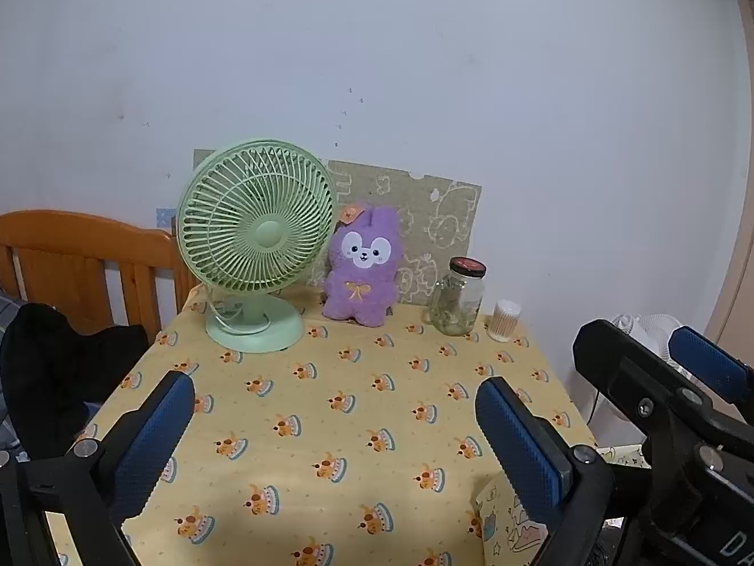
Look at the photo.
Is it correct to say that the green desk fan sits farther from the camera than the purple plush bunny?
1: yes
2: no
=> 2
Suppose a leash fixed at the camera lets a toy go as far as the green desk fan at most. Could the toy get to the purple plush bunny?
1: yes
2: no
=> 2
